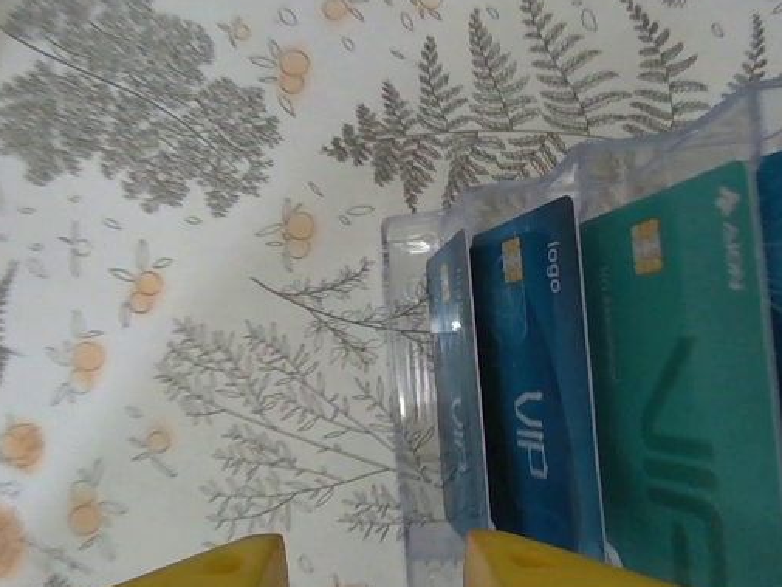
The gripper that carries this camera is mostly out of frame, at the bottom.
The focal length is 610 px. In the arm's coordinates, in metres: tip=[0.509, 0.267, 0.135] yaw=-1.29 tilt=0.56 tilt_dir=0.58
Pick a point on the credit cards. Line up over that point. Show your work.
Credit cards: at (682, 406)
Spot straight below the gripper: (433, 465)
Gap right in the image ≈ 0.056 m
Gap up in the image ≈ 0.021 m
Image right, in the arm's axes = (cos(yaw), sin(yaw)) = (cos(-1.29), sin(-1.29)) = (0.277, -0.961)
Image up, in the arm's axes = (-sin(yaw), cos(yaw)) = (0.961, 0.277)
Move = gap right × image right + gap up × image up = 0.056 × (0.277, -0.961) + 0.021 × (0.961, 0.277) = (0.036, -0.048) m
Goal = tip + move = (0.509, 0.267) + (0.036, -0.048) = (0.545, 0.219) m
Distance to move = √(0.036² + (-0.048)²) = 0.060 m
Lined up to begin with (within 0.02 m)? 0.060 ≥ 0.02, so no
